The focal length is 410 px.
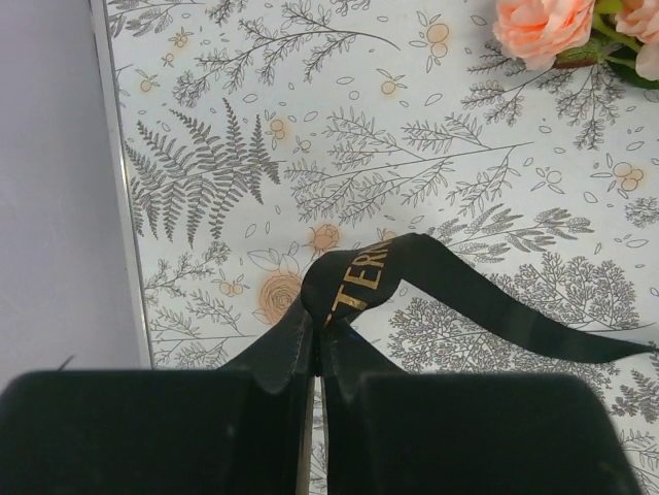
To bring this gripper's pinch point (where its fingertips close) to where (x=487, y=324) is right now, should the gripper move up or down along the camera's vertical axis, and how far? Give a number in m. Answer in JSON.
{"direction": "down", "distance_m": 0.030}

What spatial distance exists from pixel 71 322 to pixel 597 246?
1.237ft

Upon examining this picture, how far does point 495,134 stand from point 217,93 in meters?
0.189

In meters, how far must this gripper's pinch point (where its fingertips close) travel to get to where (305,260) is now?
0.141

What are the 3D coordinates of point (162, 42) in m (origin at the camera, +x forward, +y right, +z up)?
(0.288, -0.115, 0.150)

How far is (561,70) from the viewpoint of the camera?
234mm

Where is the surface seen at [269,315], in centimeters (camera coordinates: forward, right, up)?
(30.3, -3.9, -4.8)

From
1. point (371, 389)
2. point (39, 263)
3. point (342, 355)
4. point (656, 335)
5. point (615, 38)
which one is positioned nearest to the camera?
point (371, 389)

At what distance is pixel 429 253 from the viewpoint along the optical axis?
26.4 cm

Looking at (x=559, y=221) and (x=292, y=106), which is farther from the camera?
(x=292, y=106)

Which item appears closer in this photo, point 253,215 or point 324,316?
point 324,316

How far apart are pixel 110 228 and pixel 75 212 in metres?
0.037

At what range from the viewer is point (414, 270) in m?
0.263

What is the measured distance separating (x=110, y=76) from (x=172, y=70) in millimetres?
58

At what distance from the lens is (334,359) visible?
84 millimetres

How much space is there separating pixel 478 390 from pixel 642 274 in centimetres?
27.6

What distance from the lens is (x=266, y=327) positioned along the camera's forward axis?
1.001 feet

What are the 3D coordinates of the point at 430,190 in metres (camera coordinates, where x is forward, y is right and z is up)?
(0.262, 0.071, 0.040)

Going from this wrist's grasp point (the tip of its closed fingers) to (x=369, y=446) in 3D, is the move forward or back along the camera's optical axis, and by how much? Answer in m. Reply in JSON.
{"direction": "back", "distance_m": 0.118}

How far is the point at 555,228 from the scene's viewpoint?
24.9 centimetres

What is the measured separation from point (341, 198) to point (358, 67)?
0.279ft

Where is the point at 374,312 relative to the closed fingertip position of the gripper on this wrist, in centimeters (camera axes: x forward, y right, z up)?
(13.5, 3.8, -2.5)

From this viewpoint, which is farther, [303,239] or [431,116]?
[303,239]

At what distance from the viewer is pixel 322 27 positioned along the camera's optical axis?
261 mm

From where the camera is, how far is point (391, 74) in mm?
256

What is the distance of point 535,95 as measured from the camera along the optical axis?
0.787 ft

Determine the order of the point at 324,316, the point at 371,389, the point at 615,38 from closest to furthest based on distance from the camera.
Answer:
the point at 371,389, the point at 324,316, the point at 615,38
